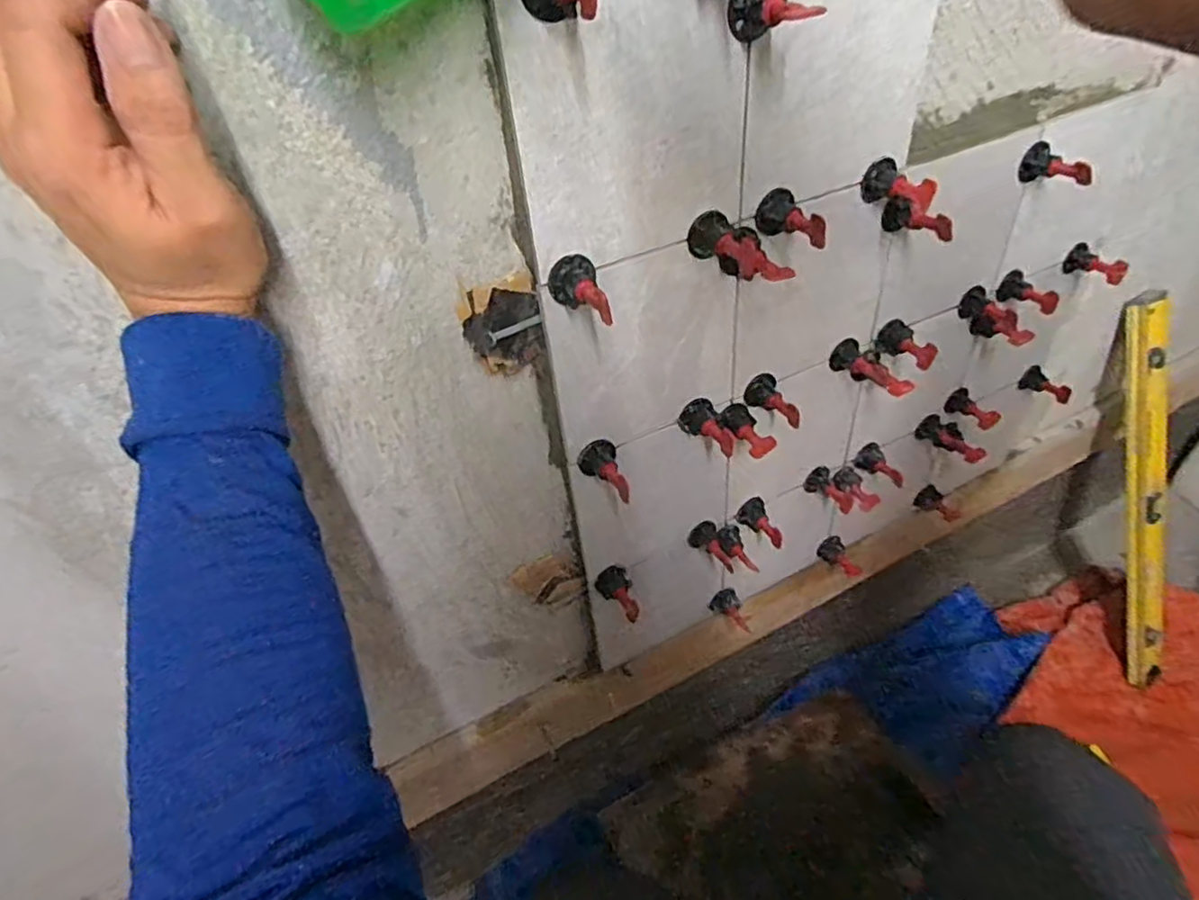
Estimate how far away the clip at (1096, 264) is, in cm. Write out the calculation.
Opposite edges: (1066, 255), (1128, 271)
Real size: about 6.4 cm
Size in the image = sqrt((1128 - 1066)^2 + (271 - 255)^2) = 64 px
Focal length: about 650 px
Distance = focal length * real size / size in the image = 650 * 6.4 / 64 = 65.0 cm
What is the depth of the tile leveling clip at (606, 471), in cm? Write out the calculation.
Opposite edges: (576, 458), (630, 496)
Real size: about 4.9 cm
Size in the image = sqrt((630 - 576)^2 + (496 - 458)^2) = 66 px
Distance = focal length * real size / size in the image = 650 * 4.9 / 66 = 48.3 cm
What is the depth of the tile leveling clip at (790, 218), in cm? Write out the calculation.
Opposite edges: (756, 208), (826, 226)
Real size: about 4.8 cm
Size in the image = sqrt((826 - 756)^2 + (226 - 208)^2) = 72 px
Distance = focal length * real size / size in the image = 650 * 4.8 / 72 = 43.3 cm
